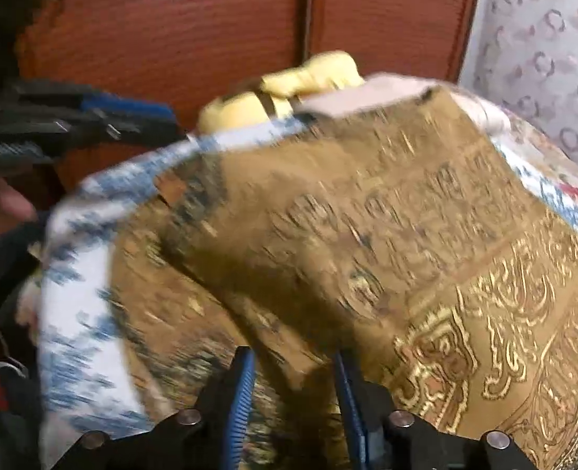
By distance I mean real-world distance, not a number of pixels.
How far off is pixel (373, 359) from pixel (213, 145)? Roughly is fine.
0.23 m.

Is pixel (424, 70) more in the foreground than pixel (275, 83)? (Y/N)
N.

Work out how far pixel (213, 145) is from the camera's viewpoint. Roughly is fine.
0.28 m.

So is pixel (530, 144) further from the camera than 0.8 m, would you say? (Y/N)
Y.

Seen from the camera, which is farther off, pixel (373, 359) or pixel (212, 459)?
Pixel (373, 359).

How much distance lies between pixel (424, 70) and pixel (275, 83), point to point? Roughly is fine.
0.74 m.

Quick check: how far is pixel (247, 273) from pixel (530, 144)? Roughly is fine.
1.33 m.

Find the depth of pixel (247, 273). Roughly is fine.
0.15 m.

